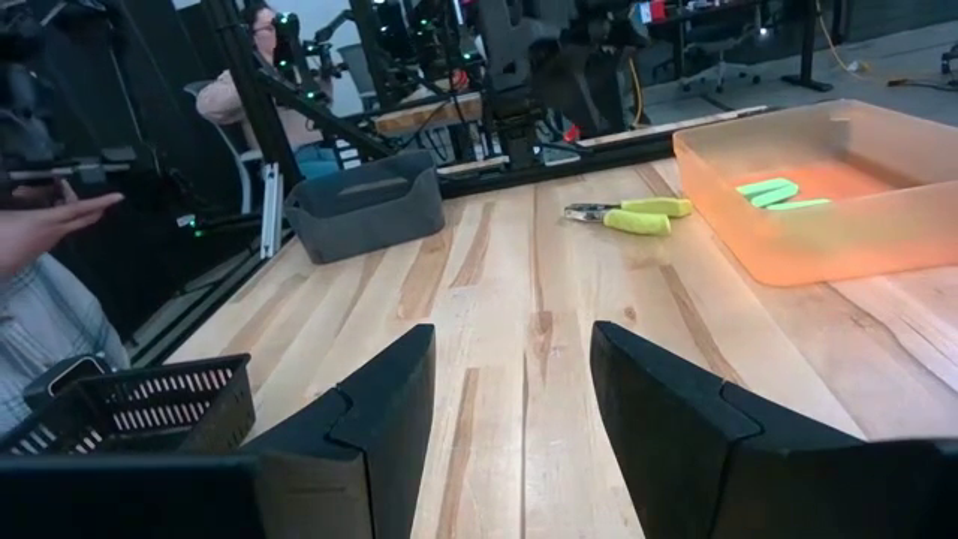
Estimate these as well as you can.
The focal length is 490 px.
Along the approach direction, how far must the gripper still advance to reach the dark basket near (x=168, y=409)? Use centimetres. Return JSON.
=> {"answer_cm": 21.2}
lateral delta fingertips to the dark basket near (x=168, y=409)
Use centimetres. Return JSON. Use signs: + is right.
=> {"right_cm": -24.7}
From what the wrist cam shows, up or down to be dead-on the dark basket near (x=168, y=409)? Return JSON.
=> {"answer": "down"}
